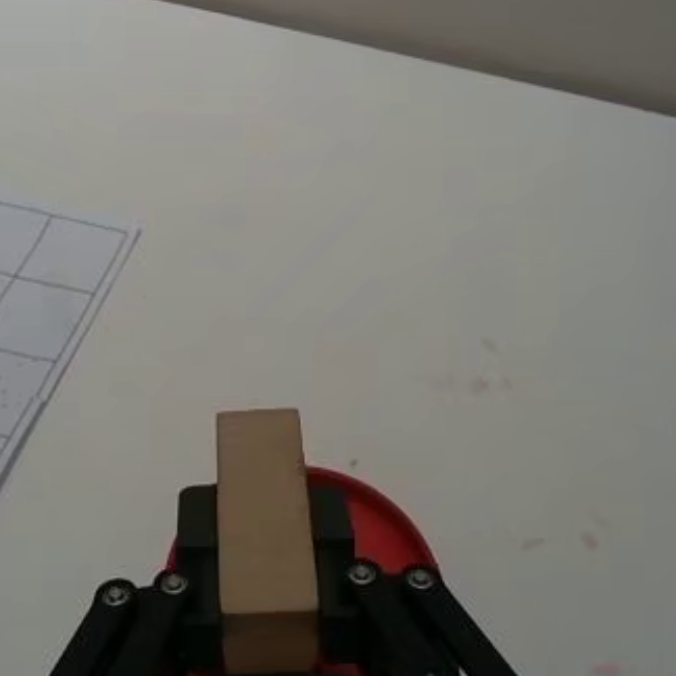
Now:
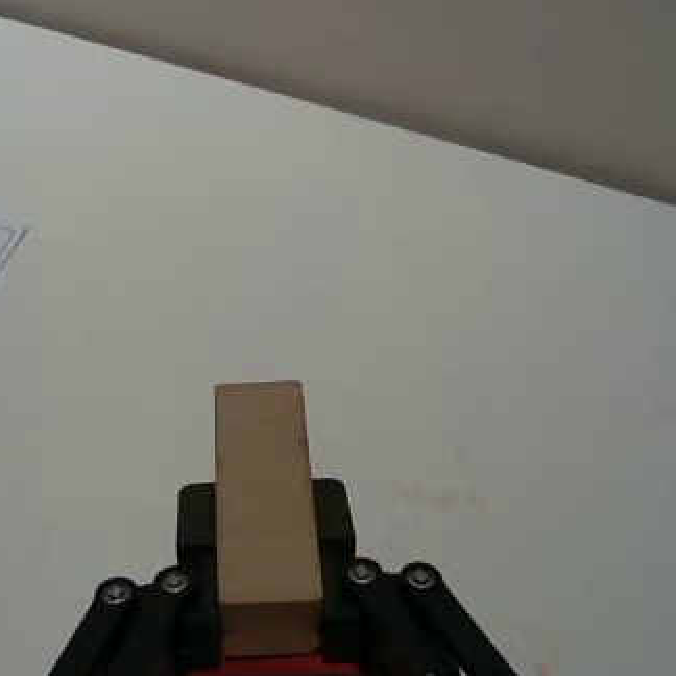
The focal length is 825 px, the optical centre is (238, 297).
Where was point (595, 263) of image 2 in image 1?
[599, 169]
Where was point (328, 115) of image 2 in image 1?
[322, 42]
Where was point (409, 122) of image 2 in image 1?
[403, 46]
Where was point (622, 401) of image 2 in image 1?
[639, 294]
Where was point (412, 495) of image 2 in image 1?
[442, 387]
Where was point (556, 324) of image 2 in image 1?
[566, 226]
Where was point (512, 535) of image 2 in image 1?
[544, 420]
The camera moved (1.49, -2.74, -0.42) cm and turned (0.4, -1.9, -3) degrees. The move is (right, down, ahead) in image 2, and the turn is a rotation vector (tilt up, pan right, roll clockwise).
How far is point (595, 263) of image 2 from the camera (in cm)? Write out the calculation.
Same point in image 1: (599, 169)
Lens distortion: small
With the camera's turn undone = (599, 169) rotated by (-0.4, 1.9, 3) degrees = (638, 193)
Parallax in y = 193 - 263 = -70 px
Pixels from centre = 193 - 297 = -104 px
Depth = (focal length × move down - pixels from centre × move ahead) / parallax = (825 × (-2.74) - (-104) × (-0.42)) / (-70) = (-2260.5 - 43.68) / (-70) = -2304.18 / (-70) = 32.9 cm
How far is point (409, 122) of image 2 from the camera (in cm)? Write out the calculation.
Same point in image 1: (403, 46)
Lens distortion: small
With the camera's turn undone = (403, 46) rotated by (-0.4, 1.9, 3) degrees = (444, 60)
Parallax in y = 60 - 122 = -62 px
Pixels from centre = 60 - 297 = -237 px
Depth = (focal length × move down - pixels from centre × move ahead) / parallax = (825 × (-2.74) - (-237) × (-0.42)) / (-62) = (-2260.5 - 99.54) / (-62) = -2360.04 / (-62) = 38.1 cm
